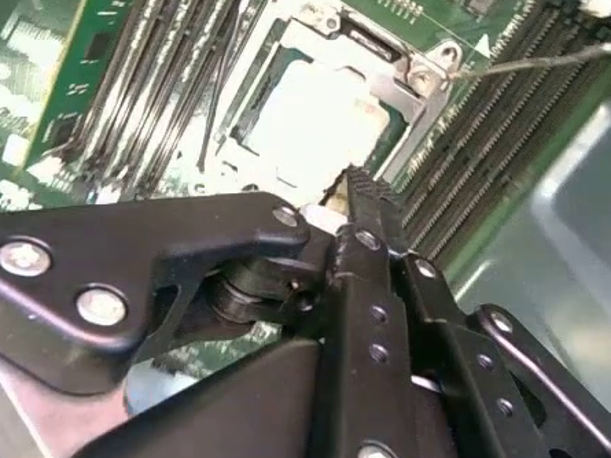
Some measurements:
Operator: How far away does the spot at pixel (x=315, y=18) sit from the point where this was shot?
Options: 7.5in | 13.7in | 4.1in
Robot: 7.5in
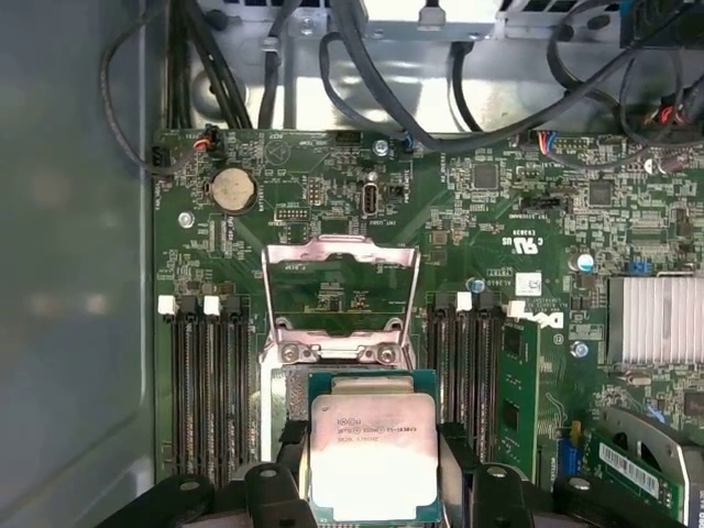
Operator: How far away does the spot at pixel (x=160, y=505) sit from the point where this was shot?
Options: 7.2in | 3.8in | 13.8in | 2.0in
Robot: 3.8in
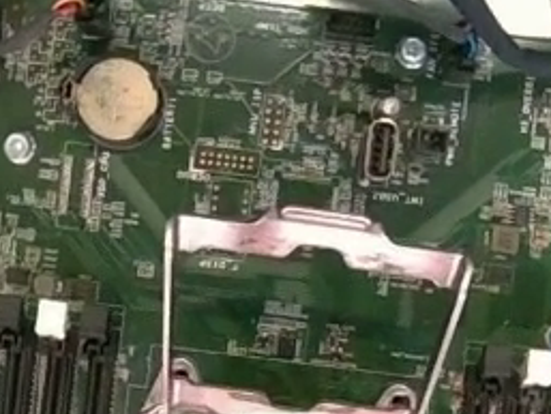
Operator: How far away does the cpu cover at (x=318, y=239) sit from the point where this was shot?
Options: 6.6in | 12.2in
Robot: 6.6in
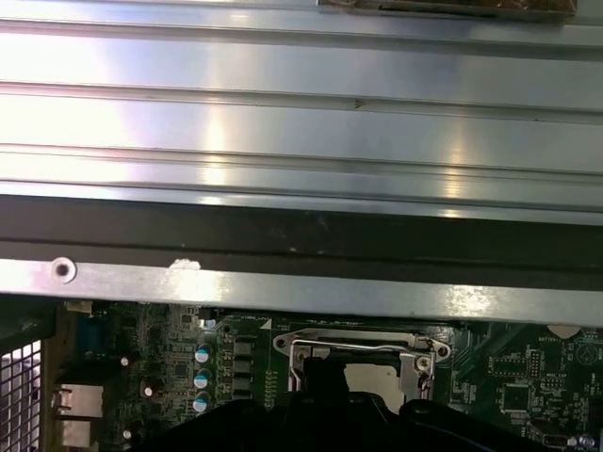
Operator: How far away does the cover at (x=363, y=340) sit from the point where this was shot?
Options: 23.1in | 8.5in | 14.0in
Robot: 8.5in
